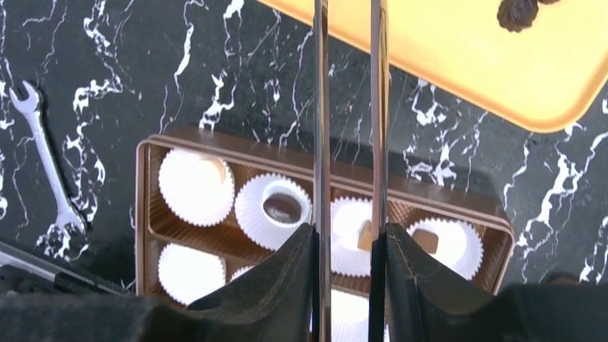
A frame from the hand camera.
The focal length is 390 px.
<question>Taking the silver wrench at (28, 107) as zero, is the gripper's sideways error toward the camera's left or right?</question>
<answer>right</answer>
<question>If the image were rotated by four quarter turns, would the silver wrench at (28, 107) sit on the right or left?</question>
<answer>left</answer>
